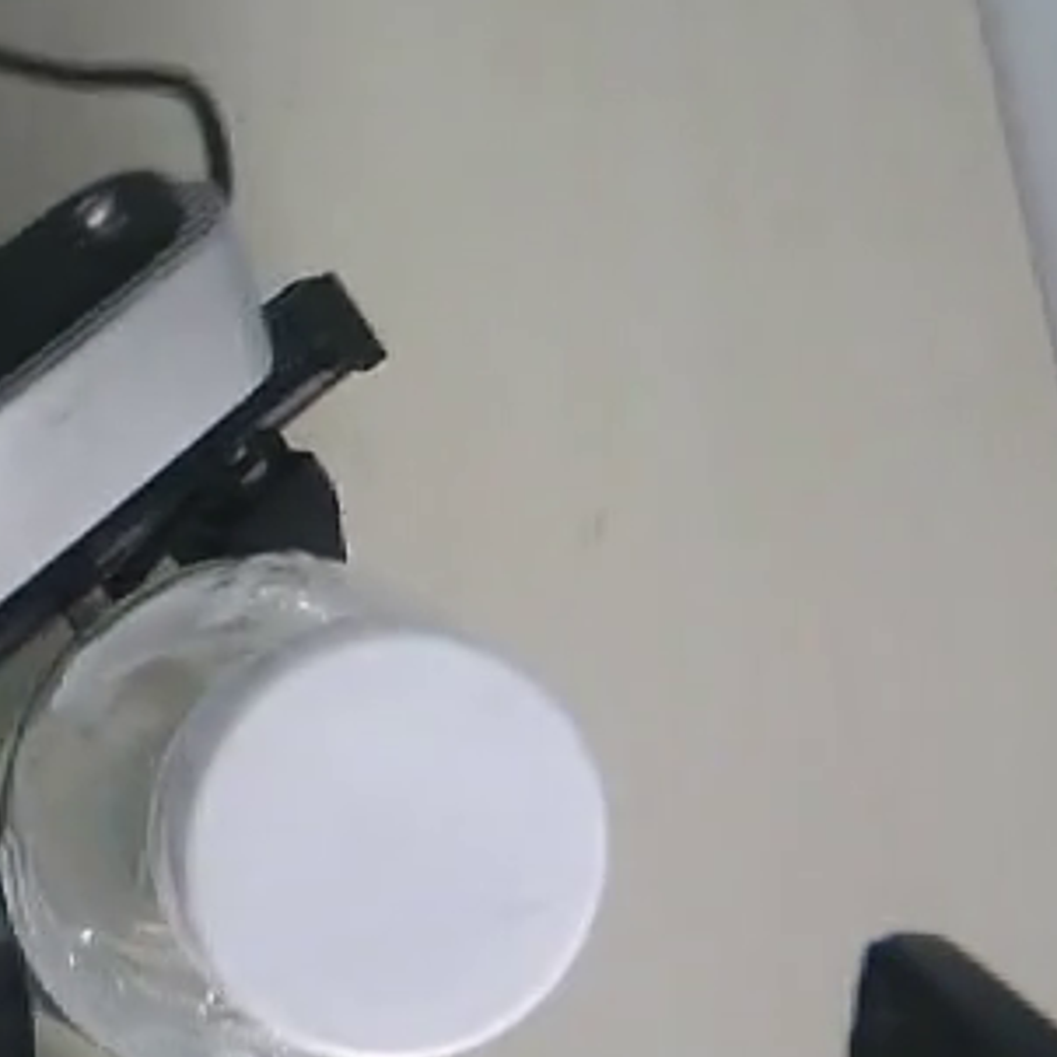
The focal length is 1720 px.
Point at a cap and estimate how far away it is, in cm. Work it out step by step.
Pixel: (376, 810)
Edge pixels: (277, 656), (498, 1034)
Size in the image = sqrt((498 - 277)**2 + (1034 - 656)**2) = 438 px
Physical size ~ 3.9 cm
Depth = focal length * physical size / size in the image = 1720 * 3.9 / 438 = 15.3 cm
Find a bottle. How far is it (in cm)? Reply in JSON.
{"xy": [306, 831], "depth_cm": 15.3}
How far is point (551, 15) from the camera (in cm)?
45.3
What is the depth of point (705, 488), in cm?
44.2
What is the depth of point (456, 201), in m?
0.43
